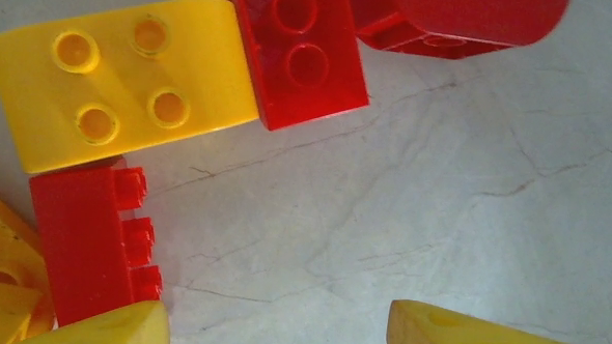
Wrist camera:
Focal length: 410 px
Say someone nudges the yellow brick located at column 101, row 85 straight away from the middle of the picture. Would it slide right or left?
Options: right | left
left
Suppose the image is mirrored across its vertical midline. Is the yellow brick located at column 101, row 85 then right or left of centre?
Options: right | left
right
